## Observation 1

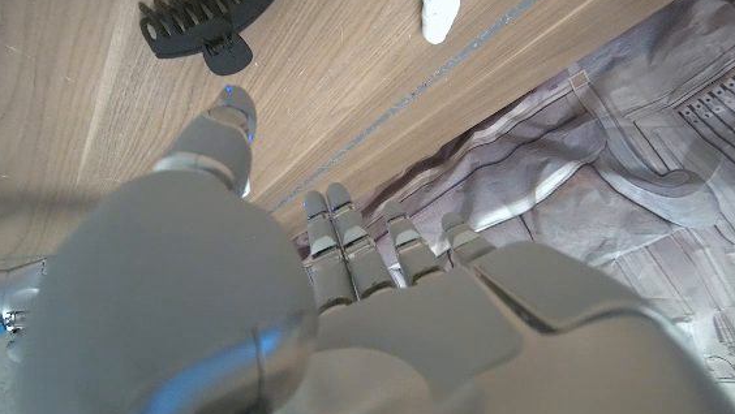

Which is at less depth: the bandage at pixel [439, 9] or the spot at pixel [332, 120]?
the bandage at pixel [439, 9]

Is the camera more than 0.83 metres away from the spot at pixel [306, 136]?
no

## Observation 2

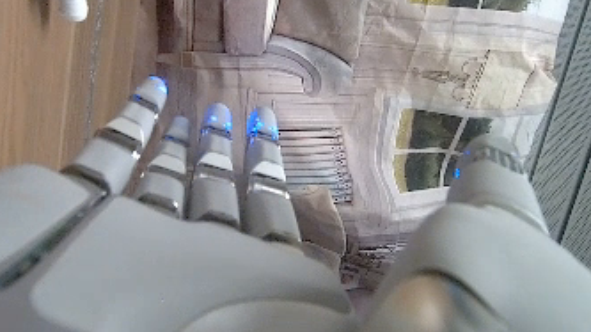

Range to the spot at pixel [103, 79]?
around 0.466 metres

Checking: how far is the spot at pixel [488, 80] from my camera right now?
around 0.753 metres

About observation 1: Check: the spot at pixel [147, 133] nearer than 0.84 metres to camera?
yes

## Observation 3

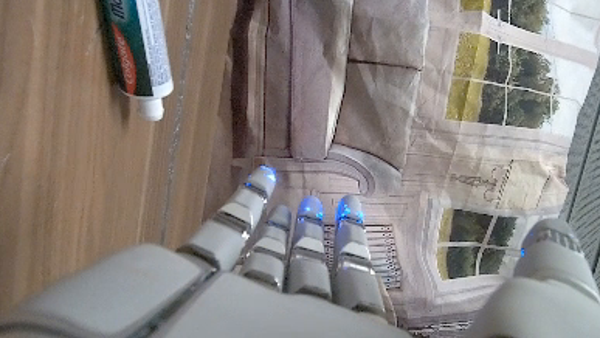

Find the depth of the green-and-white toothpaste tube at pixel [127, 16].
around 0.257 metres

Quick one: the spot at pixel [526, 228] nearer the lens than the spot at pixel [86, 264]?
no

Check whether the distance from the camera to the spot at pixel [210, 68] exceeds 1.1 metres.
no

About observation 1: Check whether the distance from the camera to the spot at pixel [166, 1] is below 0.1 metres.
no

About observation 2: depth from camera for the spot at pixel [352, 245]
around 0.809 metres

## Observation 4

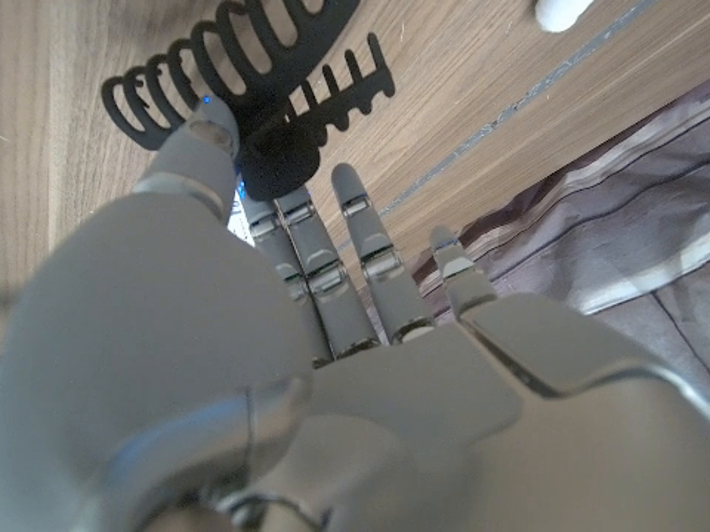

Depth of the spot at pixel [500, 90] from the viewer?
around 0.315 metres

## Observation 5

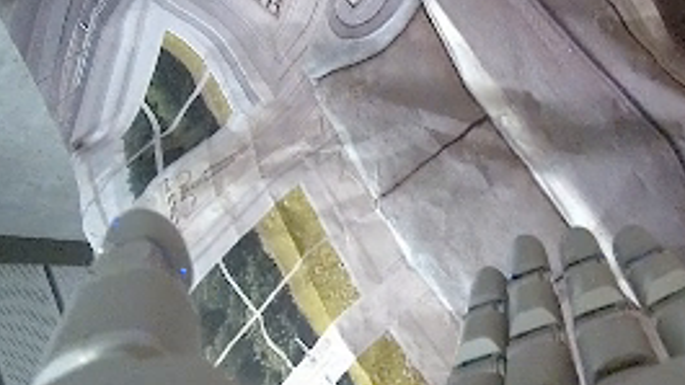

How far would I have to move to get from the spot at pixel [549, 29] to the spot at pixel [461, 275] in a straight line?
around 0.243 metres

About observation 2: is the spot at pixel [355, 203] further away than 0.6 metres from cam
yes

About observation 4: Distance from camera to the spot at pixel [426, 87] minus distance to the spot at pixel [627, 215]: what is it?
around -0.226 metres

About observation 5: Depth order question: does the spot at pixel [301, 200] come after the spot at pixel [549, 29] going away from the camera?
yes

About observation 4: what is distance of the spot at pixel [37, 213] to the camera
around 0.256 metres

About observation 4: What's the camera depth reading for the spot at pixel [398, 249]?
around 0.666 metres

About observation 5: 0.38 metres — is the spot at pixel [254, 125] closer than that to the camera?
no

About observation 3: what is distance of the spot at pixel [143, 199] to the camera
around 0.388 metres

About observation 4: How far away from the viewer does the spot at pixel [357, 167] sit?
around 0.352 metres

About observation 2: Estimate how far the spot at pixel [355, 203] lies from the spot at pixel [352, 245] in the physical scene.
around 0.092 metres

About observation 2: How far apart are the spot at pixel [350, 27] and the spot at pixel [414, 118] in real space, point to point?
around 0.221 metres

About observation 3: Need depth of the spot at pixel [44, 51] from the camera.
around 0.212 metres

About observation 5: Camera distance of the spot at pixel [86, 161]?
around 0.989 metres

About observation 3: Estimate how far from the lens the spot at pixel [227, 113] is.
around 0.702 metres

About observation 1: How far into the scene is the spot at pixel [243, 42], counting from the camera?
around 0.234 metres

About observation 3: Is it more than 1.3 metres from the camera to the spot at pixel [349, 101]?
no

